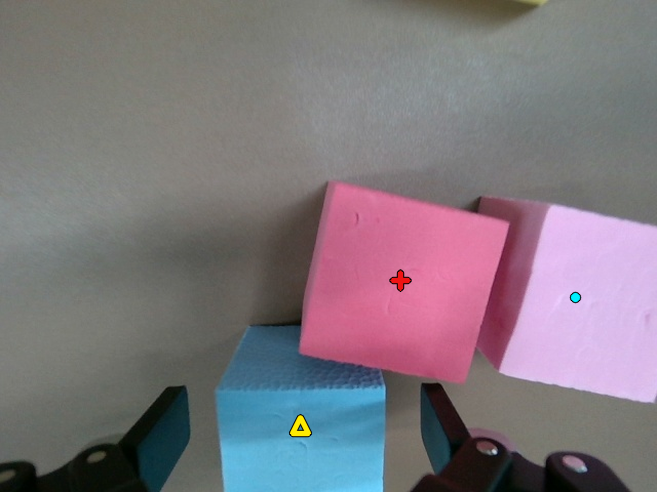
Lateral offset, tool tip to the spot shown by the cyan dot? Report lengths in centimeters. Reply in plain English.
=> The arm's lateral step to align the jaws with the spot shown by the cyan dot is 9.3 cm to the right.
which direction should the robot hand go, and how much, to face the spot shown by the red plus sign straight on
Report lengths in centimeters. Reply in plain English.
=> To aim the arm at the spot shown by the red plus sign, jog it 3.3 cm to the right and 5.3 cm up.
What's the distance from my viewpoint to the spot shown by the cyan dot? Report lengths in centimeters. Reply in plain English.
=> The spot shown by the cyan dot lies at roughly 13.3 cm from the camera.
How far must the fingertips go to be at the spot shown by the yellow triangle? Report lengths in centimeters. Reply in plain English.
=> The gap from the gripper tips to the spot shown by the yellow triangle is around 2.8 cm.
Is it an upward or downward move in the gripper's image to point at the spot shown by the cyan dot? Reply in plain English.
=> In this camera frame, the fingers aim at the spot shown by the cyan dot once they move up.
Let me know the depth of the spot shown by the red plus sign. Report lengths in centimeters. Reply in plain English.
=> The camera sees the spot shown by the red plus sign at a depth of 13.0 cm.
